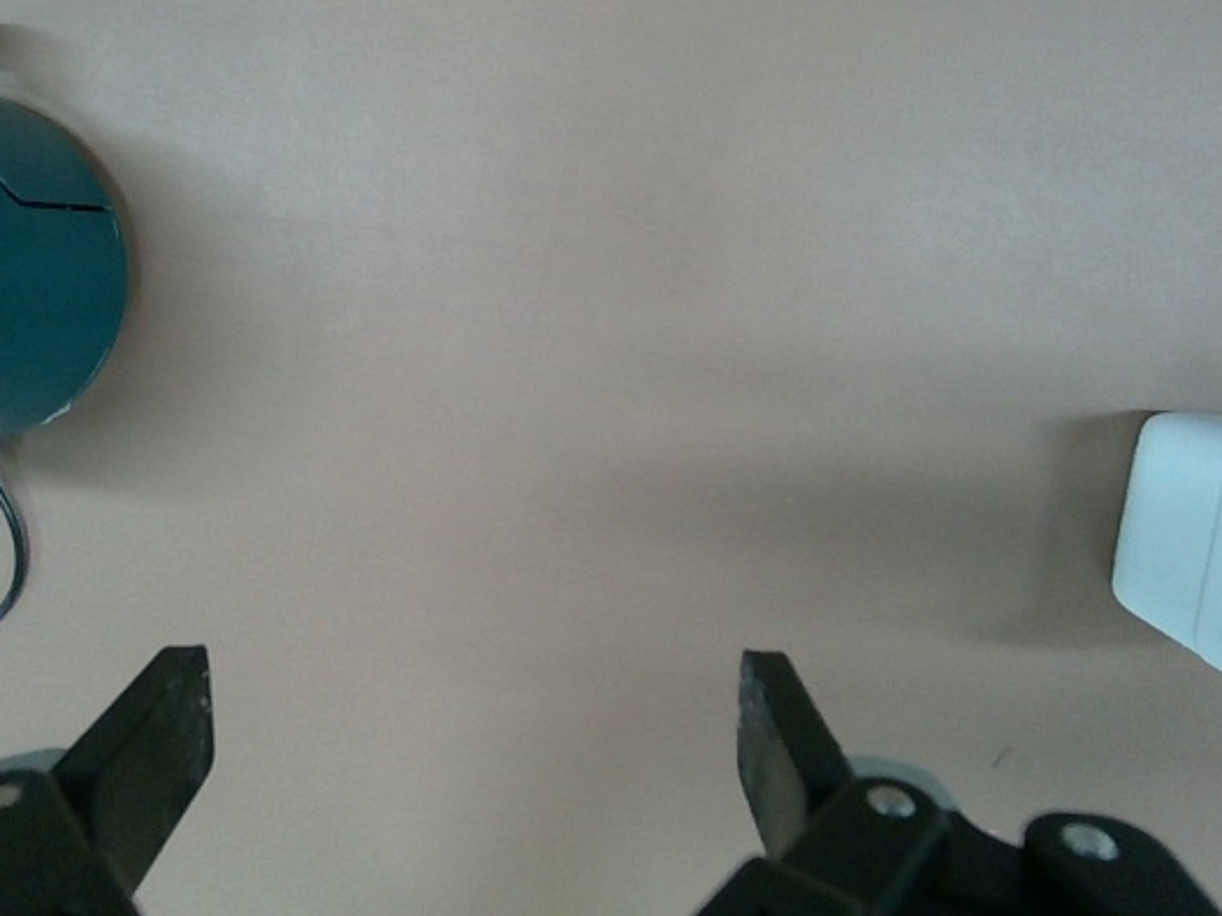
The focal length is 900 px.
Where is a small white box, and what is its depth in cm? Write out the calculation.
Location: (1190, 546)
Edge pixels: (1189, 416), (1189, 645)
Span in pixels = 645 − 416 = 229 px
Actual span ≈ 14.3 cm
Depth = focal length × actual span / span in pixels = 900 × 14.3 / 229 = 56.2 cm
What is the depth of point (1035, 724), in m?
0.645
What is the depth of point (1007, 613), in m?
0.633
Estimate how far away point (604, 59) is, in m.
0.588
